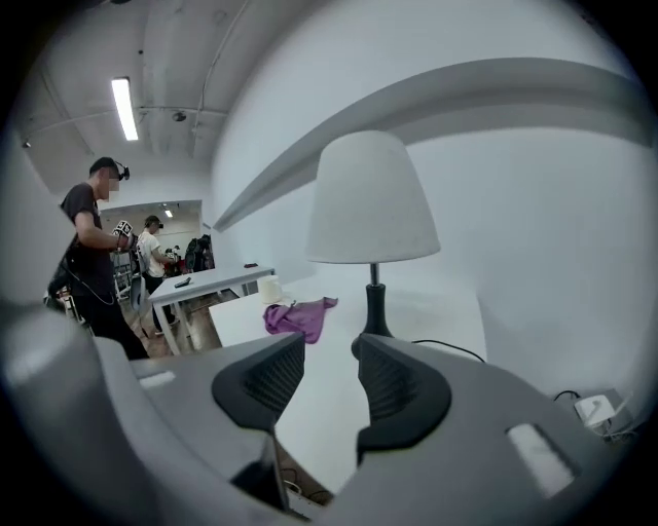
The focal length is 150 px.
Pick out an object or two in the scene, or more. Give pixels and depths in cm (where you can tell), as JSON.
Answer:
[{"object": "lamp", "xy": [371, 204]}, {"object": "cloth", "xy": [299, 316], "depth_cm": 38.2}]

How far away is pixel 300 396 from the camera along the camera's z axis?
0.177 meters

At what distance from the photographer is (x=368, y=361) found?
0.095 metres

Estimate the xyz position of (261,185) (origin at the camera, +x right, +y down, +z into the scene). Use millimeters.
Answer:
(-584, -607, 1134)

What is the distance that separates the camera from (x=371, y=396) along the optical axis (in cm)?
8.6

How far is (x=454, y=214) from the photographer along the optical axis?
1.281ft

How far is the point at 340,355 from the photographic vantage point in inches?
10.18

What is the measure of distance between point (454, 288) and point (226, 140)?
265.3 centimetres

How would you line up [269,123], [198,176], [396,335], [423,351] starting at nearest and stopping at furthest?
1. [423,351]
2. [396,335]
3. [269,123]
4. [198,176]

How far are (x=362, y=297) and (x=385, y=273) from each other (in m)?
0.149

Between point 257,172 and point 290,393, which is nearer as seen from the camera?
point 290,393

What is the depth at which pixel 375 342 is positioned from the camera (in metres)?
0.090

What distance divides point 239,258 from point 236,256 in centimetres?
10.0

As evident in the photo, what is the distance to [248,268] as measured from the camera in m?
1.427

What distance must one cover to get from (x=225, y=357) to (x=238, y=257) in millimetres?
2345

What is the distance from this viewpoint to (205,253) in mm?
3032

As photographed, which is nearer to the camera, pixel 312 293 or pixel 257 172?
pixel 312 293

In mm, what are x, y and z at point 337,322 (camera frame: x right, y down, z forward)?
(13, 162, 379)
